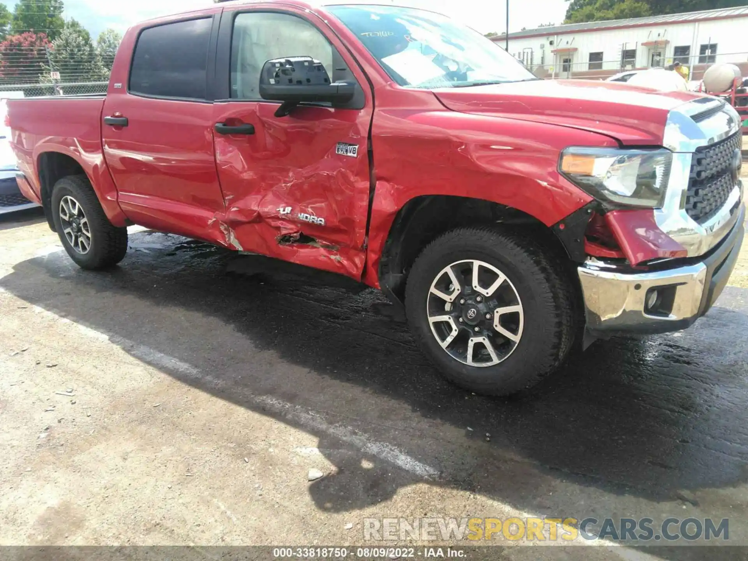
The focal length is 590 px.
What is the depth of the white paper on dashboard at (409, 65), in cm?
314.3
